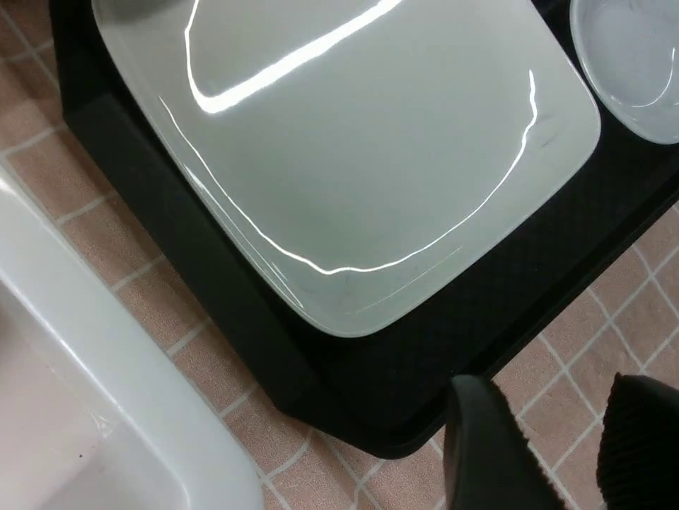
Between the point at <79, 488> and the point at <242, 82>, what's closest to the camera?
the point at <79, 488>
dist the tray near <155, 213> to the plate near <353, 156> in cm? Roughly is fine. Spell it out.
twelve centimetres
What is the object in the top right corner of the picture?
A small round white dish
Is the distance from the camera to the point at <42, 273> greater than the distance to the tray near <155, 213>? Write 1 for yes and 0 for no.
0
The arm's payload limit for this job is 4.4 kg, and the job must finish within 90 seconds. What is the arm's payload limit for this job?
4.4 kg
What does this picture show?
A close view from above of white dishes on a black tray, beside a white container on a tiled surface.
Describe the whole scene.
A black tray sits on a surface of pinkish-brown tiles, holding a shiny white square plate with rounded corners and a small round white dish. Part of a white plastic container is visible on the left. Black gripper fingers reach in at the bottom right.
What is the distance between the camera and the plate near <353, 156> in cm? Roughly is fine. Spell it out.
thirty-six centimetres
